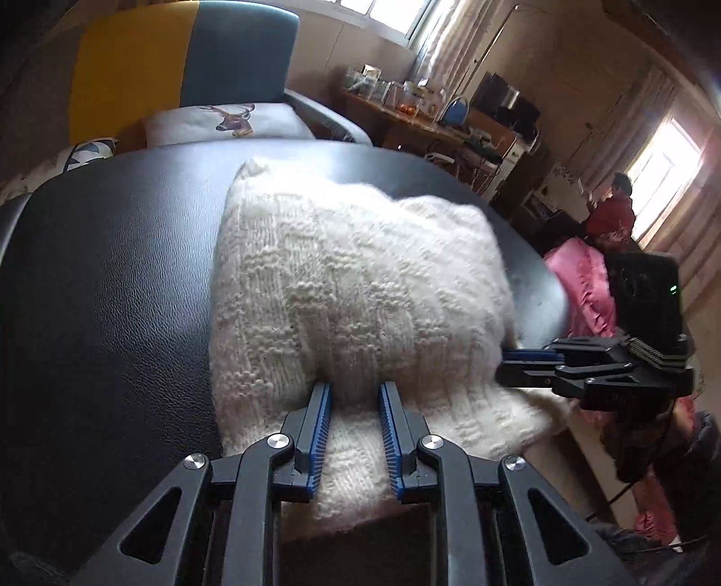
please estimate depth for the spot at column 127, row 373
(Unit: cm)
Answer:
about 13.3cm
please estimate depth for the white knit sweater located at column 351, row 288
(Unit: cm)
Answer:
about 13.3cm
please estimate depth for the spot at column 415, row 290
(Unit: cm)
Answer:
about 14.8cm
please estimate depth for the spot at column 512, row 103
(Unit: cm)
Answer:
about 162.1cm
